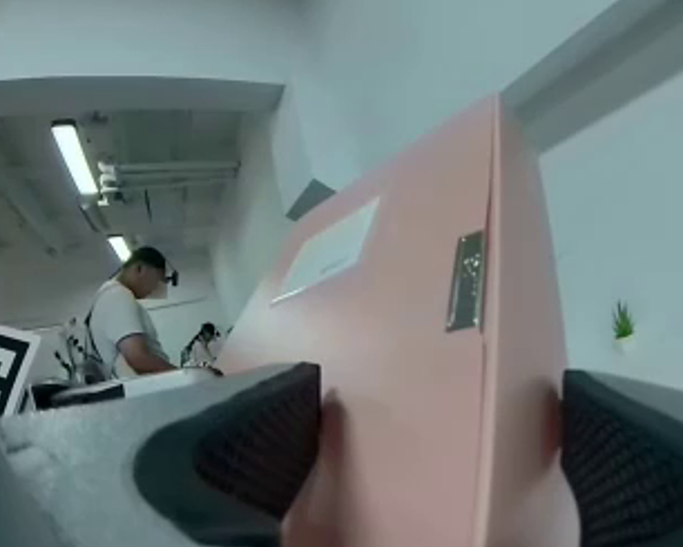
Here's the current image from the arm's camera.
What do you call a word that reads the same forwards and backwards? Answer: A word that reads the same in both directions is called a palindrome.
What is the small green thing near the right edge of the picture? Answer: A small potted plant
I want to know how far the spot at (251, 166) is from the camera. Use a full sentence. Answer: The picture puts the spot at (251, 166) at a depth of 3.15 m.
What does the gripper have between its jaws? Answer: It is holding a pink, box-like object.
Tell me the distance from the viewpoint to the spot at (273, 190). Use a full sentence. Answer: The spot at (273, 190) sits 2.65 m from the camera.
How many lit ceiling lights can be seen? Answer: Two
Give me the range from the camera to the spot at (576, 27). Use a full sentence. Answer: The estimated depth of the spot at (576, 27) from the camera is 0.47 m.
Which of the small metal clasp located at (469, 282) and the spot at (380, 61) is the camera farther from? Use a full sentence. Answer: Of the two, the small metal clasp located at (469, 282) and the spot at (380, 61), the farther is the spot at (380, 61).
